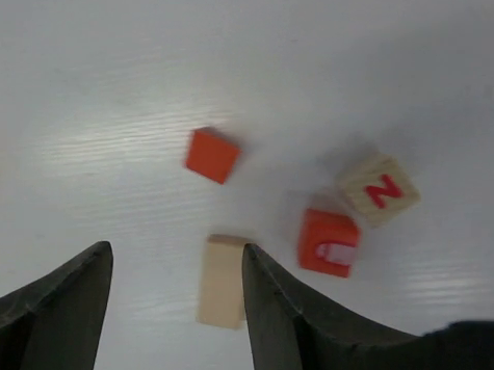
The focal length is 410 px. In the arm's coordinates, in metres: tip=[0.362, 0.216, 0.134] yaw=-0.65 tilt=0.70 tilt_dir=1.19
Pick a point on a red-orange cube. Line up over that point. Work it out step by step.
Red-orange cube: pixel (329, 242)
Going straight down, the gripper lands at: (226, 193)
Error right in the image ≈ 0.064 m
Error up in the image ≈ -0.021 m
Image right, in the arm's axes = (cos(yaw), sin(yaw)) = (cos(-0.65), sin(-0.65)) = (0.796, -0.605)
Image up, in the arm's axes = (-sin(yaw), cos(yaw)) = (0.605, 0.796)
Move = error right * image right + error up * image up = 0.064 * (0.796, -0.605) + (-0.021) * (0.605, 0.796) = (0.038, -0.055) m
Target = tip + move = (0.362, 0.216) + (0.038, -0.055) = (0.400, 0.161) m
Distance to move = sqrt(0.038^2 + (-0.055)^2) = 0.067 m
Lined up before the move (within 0.02 m)? 0.067 >= 0.02, so no
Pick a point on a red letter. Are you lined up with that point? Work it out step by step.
Red letter: pixel (391, 190)
Going straight down, the gripper lands at: (226, 193)
Error right in the image ≈ 0.094 m
Error up in the image ≈ 0.010 m
Image right, in the arm's axes = (cos(yaw), sin(yaw)) = (cos(-0.65), sin(-0.65)) = (0.796, -0.605)
Image up, in the arm's axes = (-sin(yaw), cos(yaw)) = (0.605, 0.796)
Move = error right * image right + error up * image up = 0.094 * (0.796, -0.605) + 0.010 * (0.605, 0.796) = (0.081, -0.049) m
Target = tip + move = (0.362, 0.216) + (0.081, -0.049) = (0.443, 0.167) m
Distance to move = sqrt(0.081^2 + (-0.049)^2) = 0.095 m
Lined up (within 0.02 m)? 0.095 >= 0.02, so no
